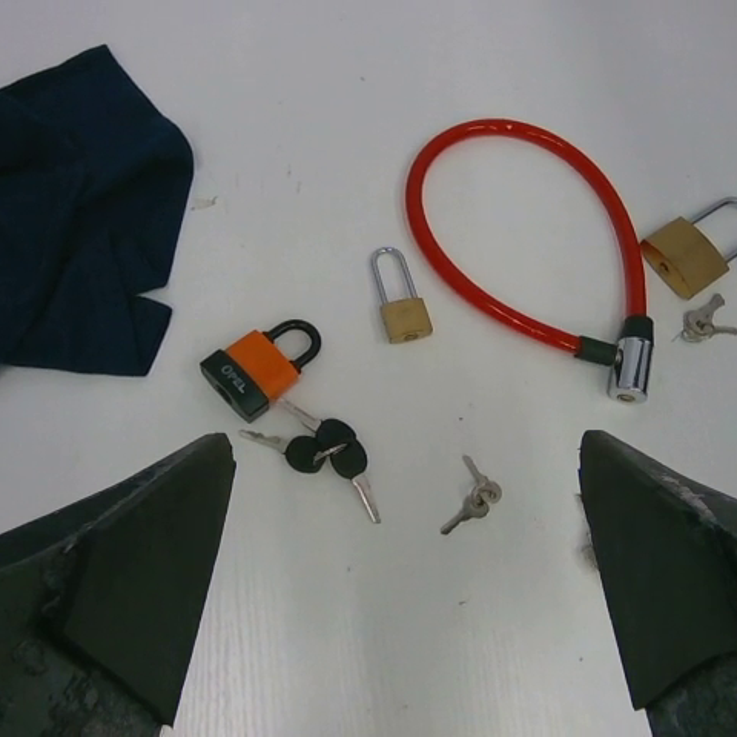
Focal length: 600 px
**Is the orange-and-black padlock at (x=252, y=372) sitting left or right of the navy cloth at (x=54, y=177) in the photo?**
Right

**Quick one: in the image, is the small brass padlock at (x=406, y=315) right of the orange-and-black padlock at (x=252, y=372) or left of it?**
Right

**Is the orange-and-black padlock at (x=252, y=372) narrow enough for the jaws at an opening of 70 millimetres?**
Yes

